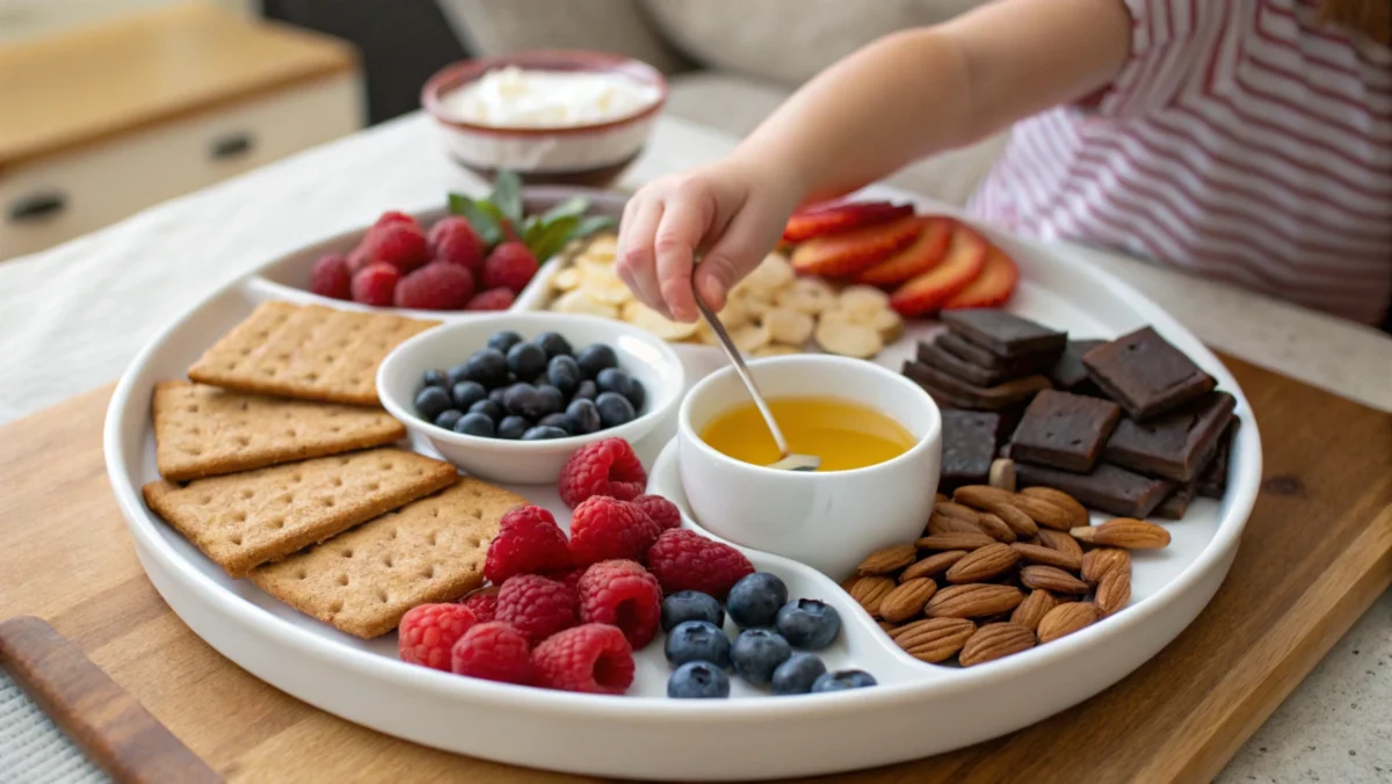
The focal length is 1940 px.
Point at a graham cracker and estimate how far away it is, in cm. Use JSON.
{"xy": [291, 503], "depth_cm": 53.5}
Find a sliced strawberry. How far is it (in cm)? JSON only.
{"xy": [841, 219], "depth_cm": 68.3}
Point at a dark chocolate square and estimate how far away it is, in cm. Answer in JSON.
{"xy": [1146, 374], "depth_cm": 56.6}
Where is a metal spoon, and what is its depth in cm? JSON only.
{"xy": [759, 399], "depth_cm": 55.5}
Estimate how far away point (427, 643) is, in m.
0.477
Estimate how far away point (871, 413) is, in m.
0.567
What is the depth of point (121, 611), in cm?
51.3
